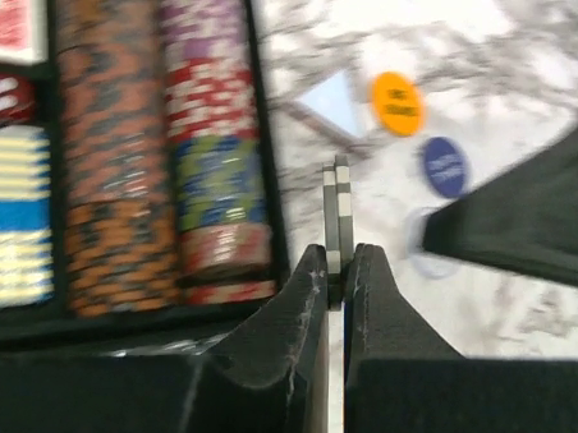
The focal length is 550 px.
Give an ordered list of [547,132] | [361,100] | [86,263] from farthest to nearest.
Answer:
[547,132]
[361,100]
[86,263]

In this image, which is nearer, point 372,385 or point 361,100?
point 372,385

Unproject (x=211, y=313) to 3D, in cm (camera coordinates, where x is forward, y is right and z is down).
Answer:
(23.8, -3.0, 4.0)

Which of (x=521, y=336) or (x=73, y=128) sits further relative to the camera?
(x=521, y=336)

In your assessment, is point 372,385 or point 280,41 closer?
point 372,385

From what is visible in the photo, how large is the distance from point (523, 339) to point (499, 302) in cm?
3.7

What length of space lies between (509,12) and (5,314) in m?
0.496

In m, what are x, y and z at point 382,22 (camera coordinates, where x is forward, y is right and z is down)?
(0.404, 0.071, -0.146)

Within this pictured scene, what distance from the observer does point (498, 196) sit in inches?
4.15

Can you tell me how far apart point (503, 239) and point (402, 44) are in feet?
1.106

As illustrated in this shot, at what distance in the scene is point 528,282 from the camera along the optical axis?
42.5cm

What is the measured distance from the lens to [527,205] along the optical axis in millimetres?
104

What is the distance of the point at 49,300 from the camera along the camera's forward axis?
220 millimetres

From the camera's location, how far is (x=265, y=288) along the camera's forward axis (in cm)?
25.0

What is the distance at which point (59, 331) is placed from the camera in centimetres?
20.7

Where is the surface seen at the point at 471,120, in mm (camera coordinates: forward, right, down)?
(434, 149, -78)

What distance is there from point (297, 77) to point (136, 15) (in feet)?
0.403

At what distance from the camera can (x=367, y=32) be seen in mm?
392

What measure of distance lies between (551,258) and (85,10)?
0.214 m

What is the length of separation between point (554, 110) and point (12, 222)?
47.9 centimetres

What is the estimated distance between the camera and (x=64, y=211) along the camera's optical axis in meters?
0.230

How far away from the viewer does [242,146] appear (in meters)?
0.258

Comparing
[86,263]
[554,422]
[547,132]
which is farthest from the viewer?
[547,132]
